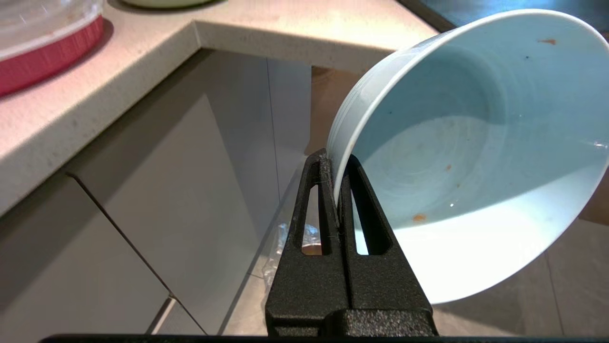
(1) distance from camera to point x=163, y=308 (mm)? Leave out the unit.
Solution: 545
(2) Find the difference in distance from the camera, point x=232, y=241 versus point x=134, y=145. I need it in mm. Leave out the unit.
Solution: 373
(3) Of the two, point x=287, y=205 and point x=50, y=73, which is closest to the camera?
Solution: point x=50, y=73
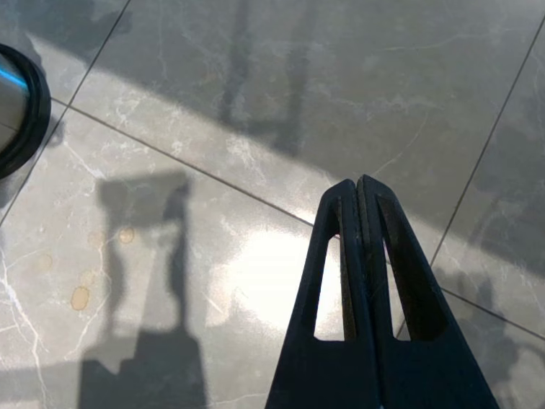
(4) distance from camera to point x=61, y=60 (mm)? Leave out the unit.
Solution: 749
